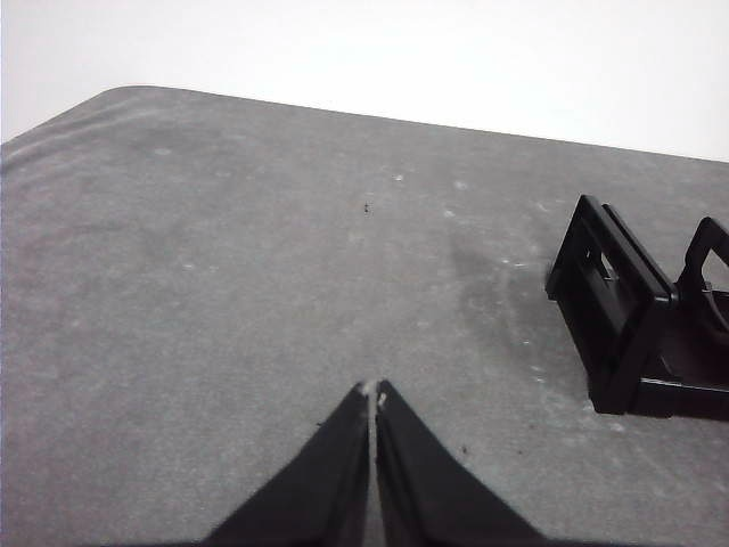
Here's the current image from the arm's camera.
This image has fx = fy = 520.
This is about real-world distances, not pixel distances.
Any idea how far point column 299, row 178 is from point column 420, row 343?
around 25.7cm
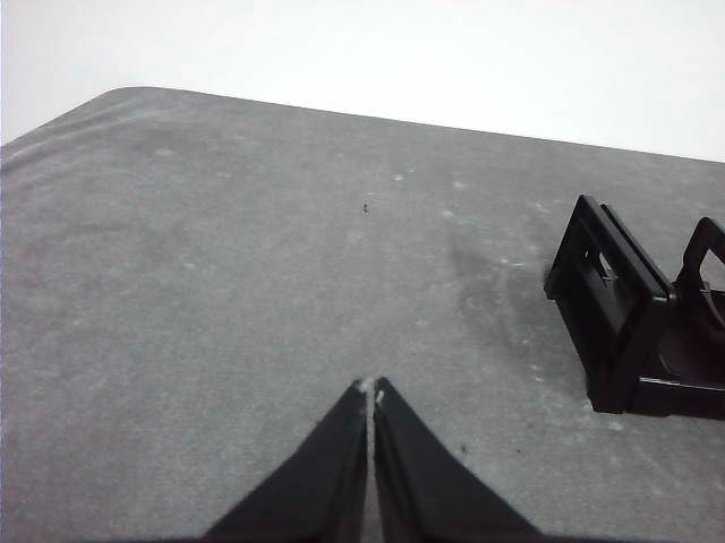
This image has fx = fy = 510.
Any idea how far point column 248, row 436 is from point column 694, row 440?
around 23.8cm
